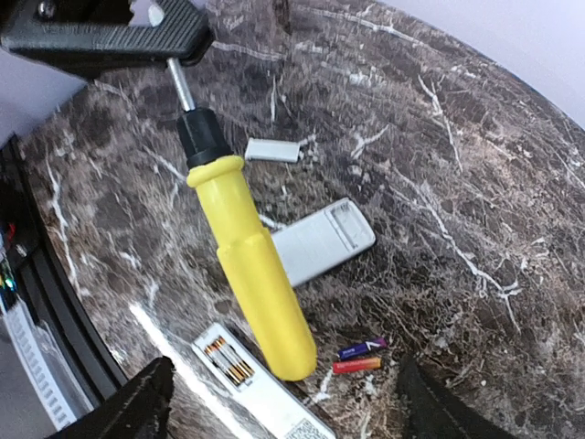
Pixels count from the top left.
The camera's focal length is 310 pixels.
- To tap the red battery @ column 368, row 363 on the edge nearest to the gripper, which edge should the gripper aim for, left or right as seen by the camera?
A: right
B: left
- B: left
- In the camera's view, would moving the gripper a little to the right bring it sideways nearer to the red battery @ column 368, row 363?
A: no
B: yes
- B: yes
